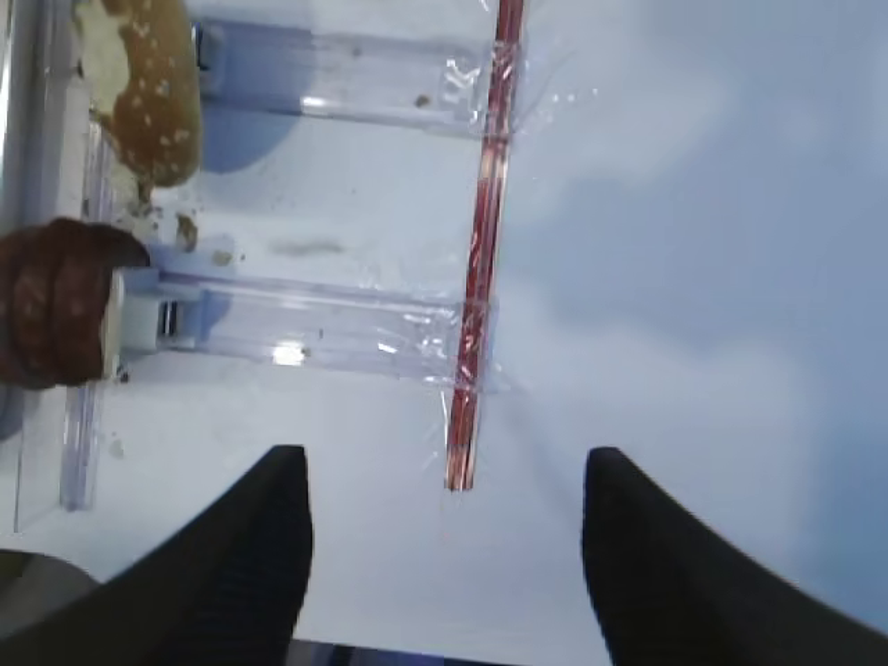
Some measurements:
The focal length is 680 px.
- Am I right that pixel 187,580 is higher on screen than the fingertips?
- no
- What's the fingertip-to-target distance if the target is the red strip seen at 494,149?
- 7.6 in
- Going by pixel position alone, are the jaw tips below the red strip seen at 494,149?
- yes
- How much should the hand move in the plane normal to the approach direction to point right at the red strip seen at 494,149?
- 0.8 in right / 1.3 in up
